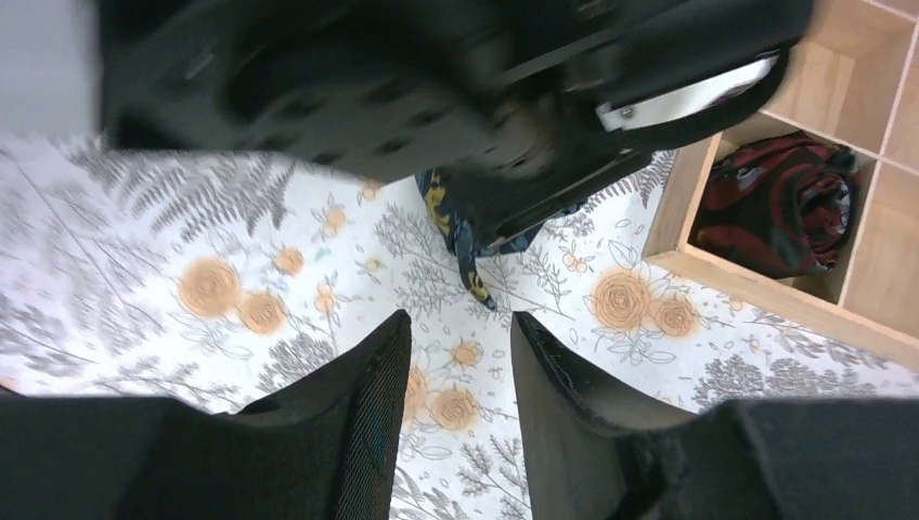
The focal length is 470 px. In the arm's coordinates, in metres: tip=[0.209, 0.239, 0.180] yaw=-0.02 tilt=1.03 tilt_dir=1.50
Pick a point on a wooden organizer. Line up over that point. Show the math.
Wooden organizer: at (846, 98)
Where the gripper would land: (441, 331)
Gap right in the picture ≈ 0.315 m
Gap up in the picture ≈ 0.178 m
Picture right, in the arm's axes = (cos(yaw), sin(yaw)) = (cos(-0.02), sin(-0.02)) = (1.000, -0.020)
Picture up, in the arm's axes = (-sin(yaw), cos(yaw)) = (0.020, 1.000)
Move = gap right × picture right + gap up × picture up = 0.315 × (1.000, -0.020) + 0.178 × (0.020, 1.000) = (0.319, 0.172) m
Goal = tip + move = (0.209, 0.239) + (0.319, 0.172) = (0.528, 0.411) m
Length of the move = √(0.319² + 0.172²) = 0.362 m
Lined up already (within 0.02 m)? 0.362 ≥ 0.02, so no
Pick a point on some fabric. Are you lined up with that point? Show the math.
Fabric: at (776, 208)
Where the gripper would land: (441, 331)
Gap right in the picture ≈ 0.197 m
Gap up in the picture ≈ 0.070 m
Picture right, in the arm's axes = (cos(yaw), sin(yaw)) = (cos(-0.02), sin(-0.02)) = (1.000, -0.020)
Picture up, in the arm's axes = (-sin(yaw), cos(yaw)) = (0.020, 1.000)
Move = gap right × picture right + gap up × picture up = 0.197 × (1.000, -0.020) + 0.070 × (0.020, 1.000) = (0.198, 0.066) m
Goal = tip + move = (0.209, 0.239) + (0.198, 0.066) = (0.407, 0.305) m
Length of the move = √(0.198² + 0.066²) = 0.209 m
Lined up (within 0.02 m)? 0.209 ≥ 0.02, so no
